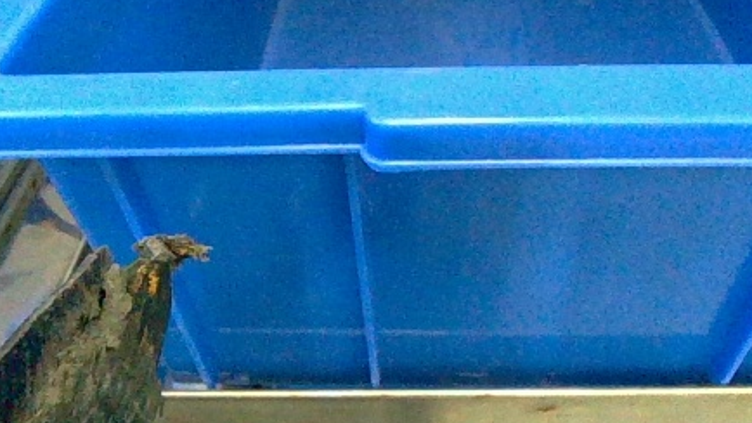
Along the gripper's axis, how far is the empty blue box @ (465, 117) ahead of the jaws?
0.061 m
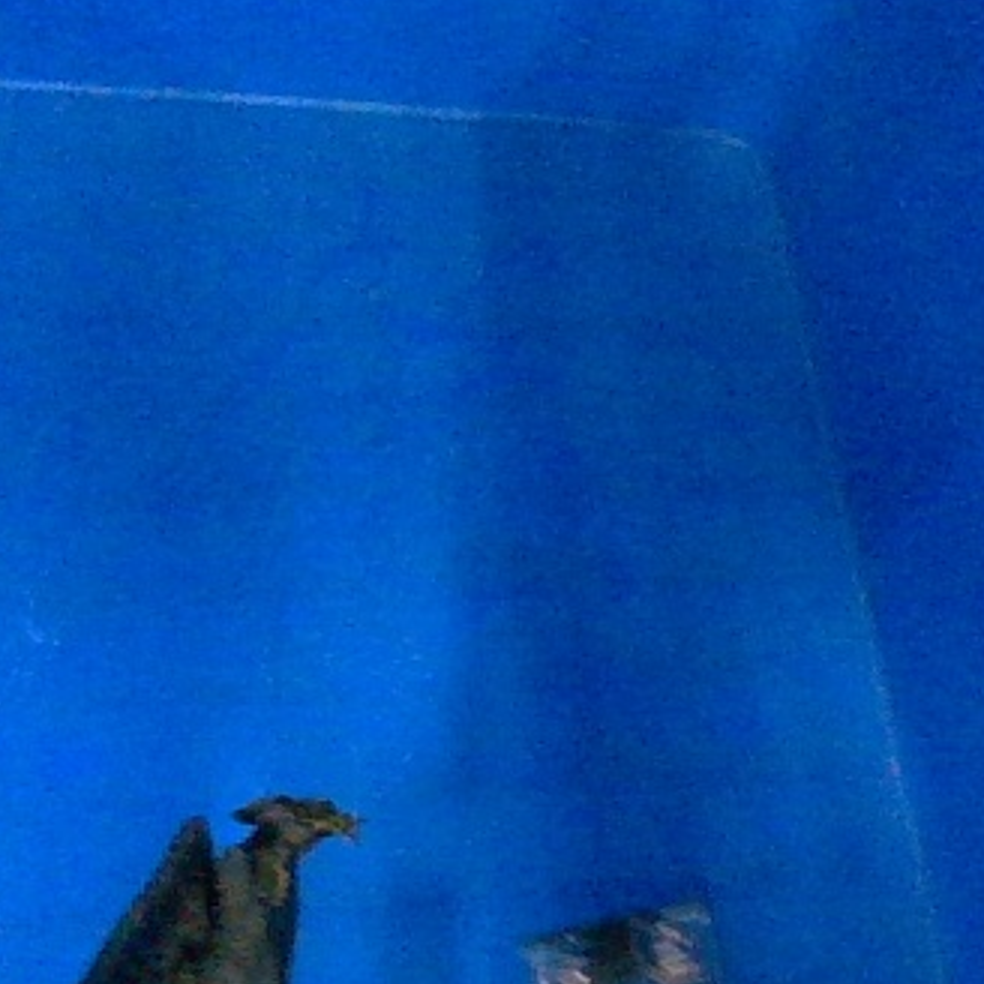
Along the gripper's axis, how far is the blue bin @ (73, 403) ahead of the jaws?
0.185 m
